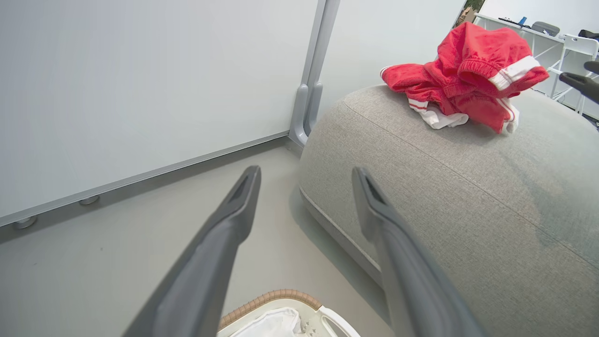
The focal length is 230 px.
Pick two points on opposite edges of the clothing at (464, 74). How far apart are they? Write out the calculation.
True span ≈ 12.7 cm
Edge pixels: (455, 113), (476, 26)
Apparent span = √((476 - 455)² + (113 - 26)²) = 89 px
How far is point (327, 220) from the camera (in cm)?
47.8
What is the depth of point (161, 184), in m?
0.58
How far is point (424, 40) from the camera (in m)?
1.08
